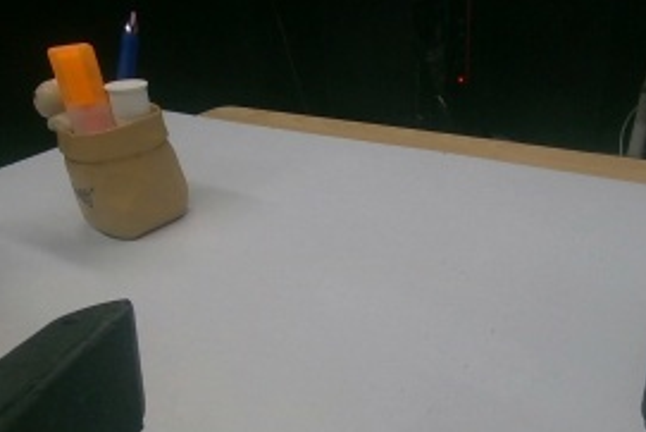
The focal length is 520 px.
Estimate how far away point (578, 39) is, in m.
1.629
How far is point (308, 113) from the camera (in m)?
1.632
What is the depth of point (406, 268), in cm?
30.3
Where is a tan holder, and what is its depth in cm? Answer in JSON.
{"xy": [127, 182], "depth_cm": 34.7}
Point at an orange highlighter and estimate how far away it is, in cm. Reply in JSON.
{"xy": [72, 58], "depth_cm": 32.1}
